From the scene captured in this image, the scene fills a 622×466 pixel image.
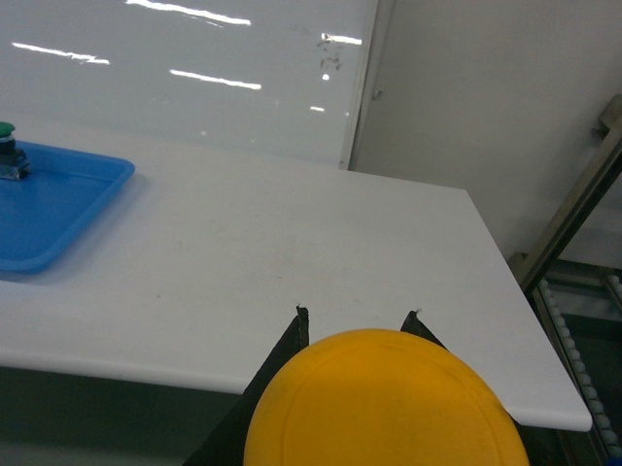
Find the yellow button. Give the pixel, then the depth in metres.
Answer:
[384, 402], 0.066 metres

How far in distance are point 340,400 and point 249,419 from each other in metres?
0.02

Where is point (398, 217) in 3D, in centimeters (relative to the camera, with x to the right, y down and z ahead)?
(14.0, -4.6, 67.2)

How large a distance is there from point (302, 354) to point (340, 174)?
2.315ft

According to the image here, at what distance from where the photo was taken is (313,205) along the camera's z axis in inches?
25.86

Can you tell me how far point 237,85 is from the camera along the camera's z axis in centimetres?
73.5

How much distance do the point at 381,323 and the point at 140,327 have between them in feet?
0.90

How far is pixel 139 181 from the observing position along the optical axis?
0.62 metres

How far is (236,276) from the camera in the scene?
0.50 meters

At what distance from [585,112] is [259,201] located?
3.048ft

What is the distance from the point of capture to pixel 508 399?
42.6 cm

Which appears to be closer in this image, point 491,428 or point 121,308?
point 491,428

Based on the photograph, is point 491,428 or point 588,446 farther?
point 588,446

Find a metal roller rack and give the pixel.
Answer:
[583, 321]

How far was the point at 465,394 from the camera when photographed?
0.07 meters

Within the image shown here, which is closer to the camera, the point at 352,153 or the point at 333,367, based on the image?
the point at 333,367

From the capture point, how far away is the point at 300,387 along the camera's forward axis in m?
0.07

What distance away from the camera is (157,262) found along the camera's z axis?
49.1cm

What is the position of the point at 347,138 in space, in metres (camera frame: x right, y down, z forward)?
(0.059, -0.211, 0.769)
